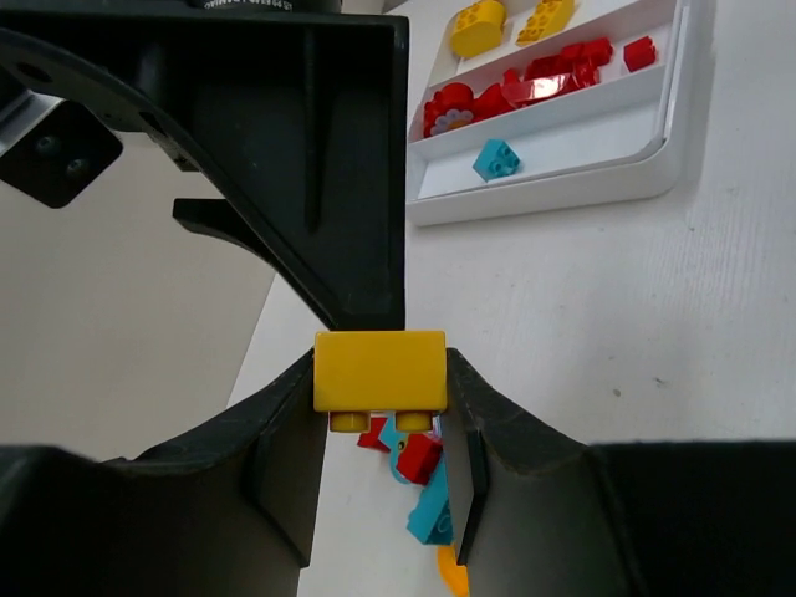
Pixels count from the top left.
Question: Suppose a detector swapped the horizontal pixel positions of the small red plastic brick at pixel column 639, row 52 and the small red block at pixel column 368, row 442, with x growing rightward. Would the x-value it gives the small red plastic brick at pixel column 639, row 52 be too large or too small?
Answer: too small

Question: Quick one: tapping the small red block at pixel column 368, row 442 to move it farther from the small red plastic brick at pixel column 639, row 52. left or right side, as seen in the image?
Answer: right

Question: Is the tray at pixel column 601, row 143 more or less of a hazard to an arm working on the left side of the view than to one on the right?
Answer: less

